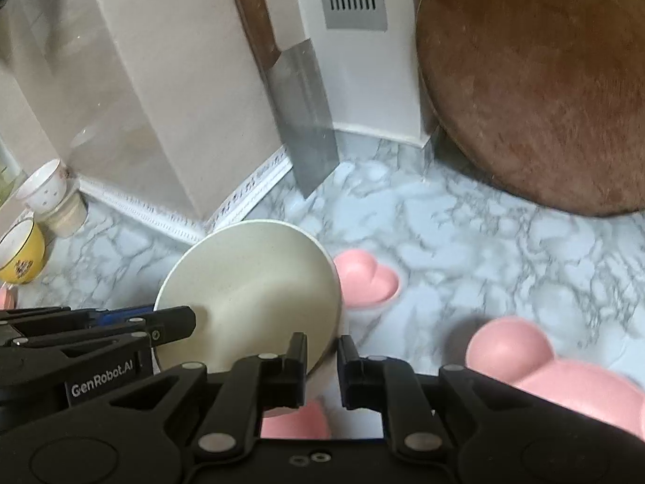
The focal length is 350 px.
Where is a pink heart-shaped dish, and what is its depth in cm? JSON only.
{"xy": [369, 281], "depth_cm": 36.5}
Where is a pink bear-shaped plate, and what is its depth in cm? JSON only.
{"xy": [578, 378], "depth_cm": 20.9}
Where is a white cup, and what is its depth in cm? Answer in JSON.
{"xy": [45, 190], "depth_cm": 45.1}
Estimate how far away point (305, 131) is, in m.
0.42
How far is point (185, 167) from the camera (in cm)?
31.3
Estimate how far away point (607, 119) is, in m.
0.26
